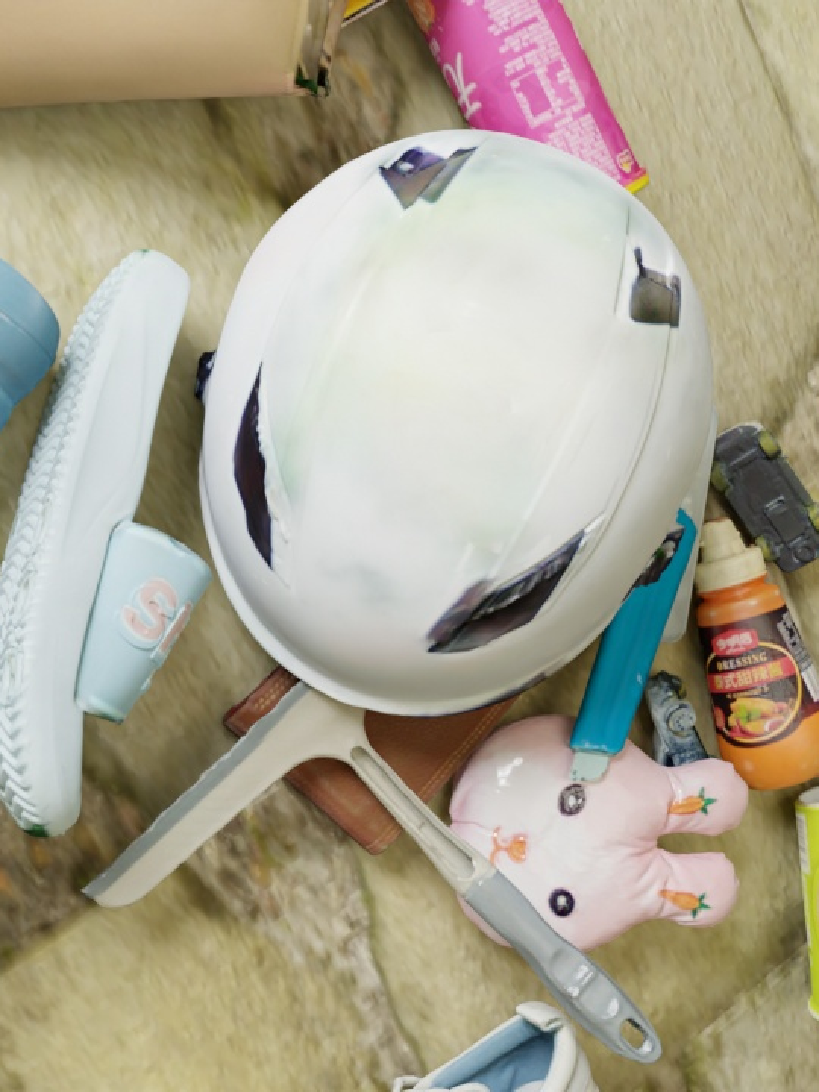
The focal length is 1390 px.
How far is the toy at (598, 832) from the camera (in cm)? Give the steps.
Edges: (448, 808), (747, 808)
Actual size across the line of sight ≈ 15.2 cm
Apparent size = 747 − 448 = 299 px
Depth = focal length × actual size ÷ apparent size = 1390 × 15.2 ÷ 299 = 70.7 cm
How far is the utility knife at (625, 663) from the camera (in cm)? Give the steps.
Edges: (679, 511), (582, 782)
Actual size across the line of sight ≈ 14.5 cm
Apparent size = √((679 − 582)² + (782 − 511)²) = 288 px
Depth = focal length × actual size ÷ apparent size = 1390 × 14.5 ÷ 288 = 70.0 cm
